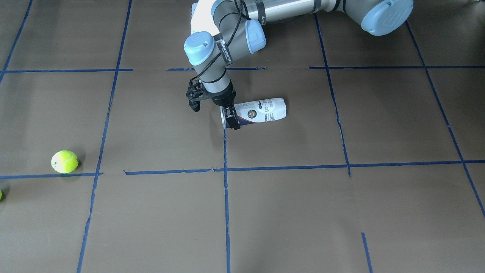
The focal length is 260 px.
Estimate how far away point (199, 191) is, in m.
0.805
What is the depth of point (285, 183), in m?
0.823
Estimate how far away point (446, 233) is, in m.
0.782
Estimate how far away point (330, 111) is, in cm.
93.7
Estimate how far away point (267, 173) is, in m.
0.834
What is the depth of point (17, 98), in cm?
89.6
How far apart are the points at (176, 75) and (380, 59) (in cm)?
81.3
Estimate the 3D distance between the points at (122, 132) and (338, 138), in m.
0.728
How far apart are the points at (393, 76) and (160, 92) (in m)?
0.888
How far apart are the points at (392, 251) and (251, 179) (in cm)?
45.4
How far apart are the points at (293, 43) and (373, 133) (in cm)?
47.4
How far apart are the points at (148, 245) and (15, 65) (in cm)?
83.7
